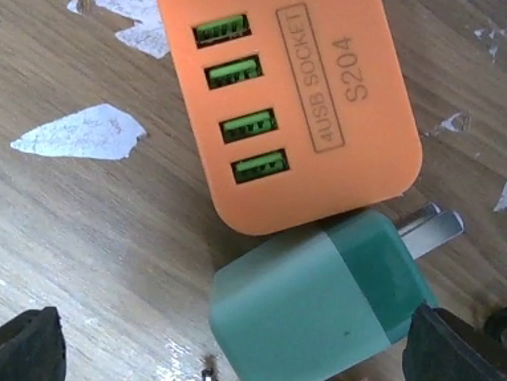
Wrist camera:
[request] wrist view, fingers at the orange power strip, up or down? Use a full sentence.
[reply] To aim directly at the orange power strip, the end effector must shift, in its own camera frame, up.
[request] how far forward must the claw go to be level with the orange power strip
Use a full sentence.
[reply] The axial distance from the jaws to the orange power strip is 0.044 m.
